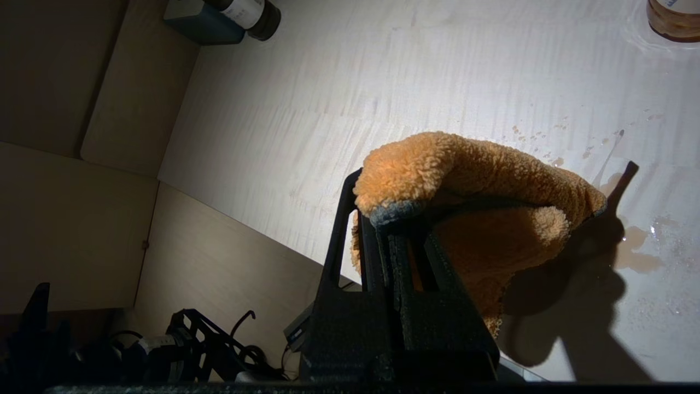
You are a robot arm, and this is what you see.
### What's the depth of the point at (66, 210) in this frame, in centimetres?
Approximately 236.0 cm.

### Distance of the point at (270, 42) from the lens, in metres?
I'd say 0.635 m.

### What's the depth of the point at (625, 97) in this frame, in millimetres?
The depth is 304 mm.

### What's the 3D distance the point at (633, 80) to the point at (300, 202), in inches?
Somewhere around 15.5 in.

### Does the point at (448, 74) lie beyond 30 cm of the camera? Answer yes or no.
Yes

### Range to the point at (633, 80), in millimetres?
Maybe 304 mm.

